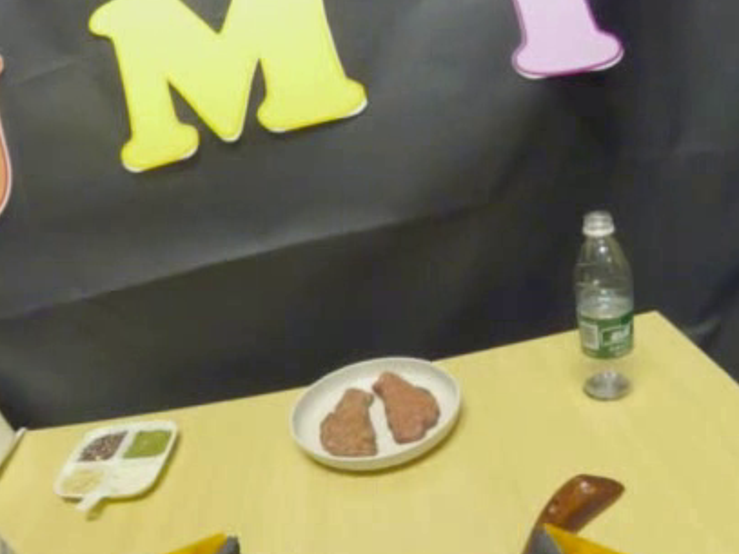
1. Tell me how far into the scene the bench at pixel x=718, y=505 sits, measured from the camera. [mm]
About 400mm.
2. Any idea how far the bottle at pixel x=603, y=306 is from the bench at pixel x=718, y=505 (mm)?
About 251mm.
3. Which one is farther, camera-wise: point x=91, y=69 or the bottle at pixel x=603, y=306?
Point x=91, y=69.
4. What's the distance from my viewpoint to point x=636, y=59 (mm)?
About 760mm.
